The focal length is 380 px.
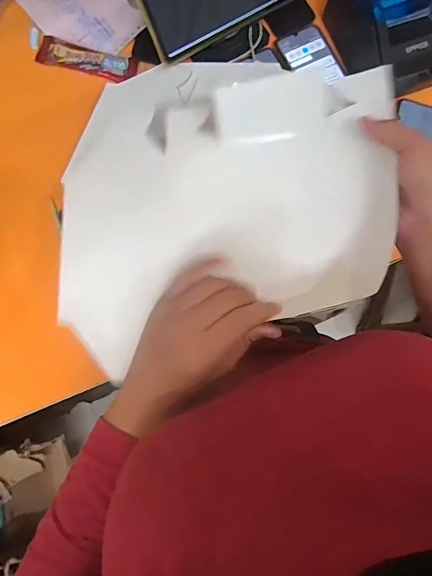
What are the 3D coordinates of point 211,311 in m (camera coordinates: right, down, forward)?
(-0.004, 0.016, 0.293)

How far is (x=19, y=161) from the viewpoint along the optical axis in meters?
0.693

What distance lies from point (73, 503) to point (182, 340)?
157mm

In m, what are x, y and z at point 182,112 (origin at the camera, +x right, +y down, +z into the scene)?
(-0.036, -0.192, 0.403)

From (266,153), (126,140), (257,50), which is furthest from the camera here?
(257,50)

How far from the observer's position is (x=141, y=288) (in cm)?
40.4

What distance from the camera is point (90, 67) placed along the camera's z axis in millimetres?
569

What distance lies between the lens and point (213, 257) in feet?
1.053

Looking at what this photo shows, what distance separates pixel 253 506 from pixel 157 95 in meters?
0.422

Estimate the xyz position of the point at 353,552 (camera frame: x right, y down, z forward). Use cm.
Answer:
(7.1, 13.5, 20.9)

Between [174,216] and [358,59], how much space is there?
1.264ft

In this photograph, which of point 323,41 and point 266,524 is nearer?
point 266,524

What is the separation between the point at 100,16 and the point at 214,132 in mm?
377

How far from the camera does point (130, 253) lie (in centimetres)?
40.6

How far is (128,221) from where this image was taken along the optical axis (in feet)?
1.332

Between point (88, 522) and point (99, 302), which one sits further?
point (99, 302)

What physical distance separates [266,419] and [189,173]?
0.260 metres

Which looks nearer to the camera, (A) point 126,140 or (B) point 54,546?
(B) point 54,546

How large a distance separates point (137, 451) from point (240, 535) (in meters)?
0.086

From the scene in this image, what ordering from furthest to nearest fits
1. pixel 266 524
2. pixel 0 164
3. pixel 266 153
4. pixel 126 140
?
pixel 0 164
pixel 126 140
pixel 266 153
pixel 266 524

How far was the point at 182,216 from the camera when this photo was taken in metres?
0.401

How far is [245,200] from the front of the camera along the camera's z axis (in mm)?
387

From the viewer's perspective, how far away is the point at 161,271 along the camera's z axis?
0.405 metres
